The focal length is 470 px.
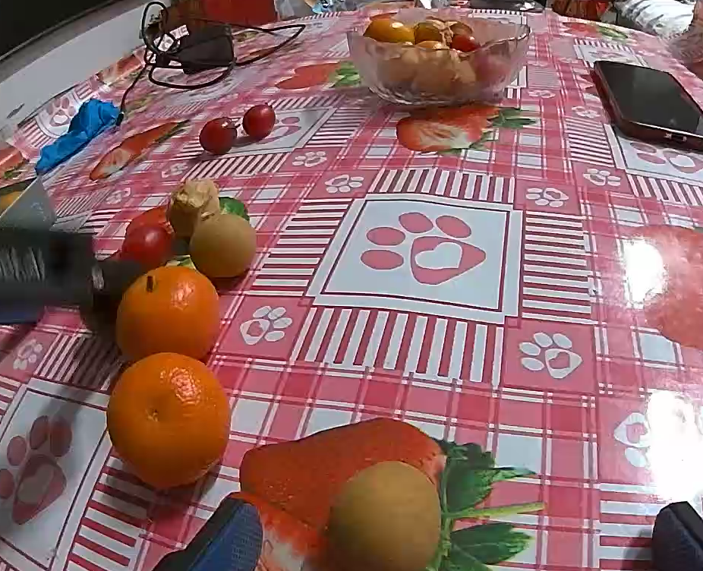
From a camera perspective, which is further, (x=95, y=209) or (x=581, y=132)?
(x=95, y=209)

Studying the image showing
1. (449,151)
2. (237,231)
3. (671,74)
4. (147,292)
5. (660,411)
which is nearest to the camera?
(660,411)

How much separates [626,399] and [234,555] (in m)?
0.115

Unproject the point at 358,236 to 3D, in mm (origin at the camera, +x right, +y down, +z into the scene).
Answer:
(3, -20, 191)

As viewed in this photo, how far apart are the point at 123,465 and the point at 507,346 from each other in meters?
0.129

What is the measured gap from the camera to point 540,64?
35.7 centimetres

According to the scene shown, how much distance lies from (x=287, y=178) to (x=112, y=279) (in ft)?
0.377

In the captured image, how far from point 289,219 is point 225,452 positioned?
114 mm

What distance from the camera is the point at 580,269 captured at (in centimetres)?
15.9

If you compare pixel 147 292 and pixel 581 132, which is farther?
pixel 581 132

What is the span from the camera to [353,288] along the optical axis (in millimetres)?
169

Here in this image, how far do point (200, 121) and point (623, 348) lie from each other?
341 millimetres

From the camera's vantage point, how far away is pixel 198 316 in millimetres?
146

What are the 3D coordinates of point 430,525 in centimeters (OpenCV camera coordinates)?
(1.5, 4.9, 8.6)

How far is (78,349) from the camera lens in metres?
0.177

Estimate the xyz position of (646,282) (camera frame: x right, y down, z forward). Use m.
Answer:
(0.108, -0.005, 0.149)

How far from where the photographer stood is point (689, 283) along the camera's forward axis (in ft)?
0.478

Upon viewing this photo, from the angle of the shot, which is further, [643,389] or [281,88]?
[281,88]

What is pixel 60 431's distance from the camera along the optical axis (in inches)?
5.75

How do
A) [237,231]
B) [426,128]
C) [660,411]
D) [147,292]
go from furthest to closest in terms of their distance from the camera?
1. [426,128]
2. [237,231]
3. [147,292]
4. [660,411]

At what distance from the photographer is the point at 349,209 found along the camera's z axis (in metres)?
0.208

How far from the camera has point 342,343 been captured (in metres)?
0.150

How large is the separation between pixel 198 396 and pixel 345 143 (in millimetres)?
188
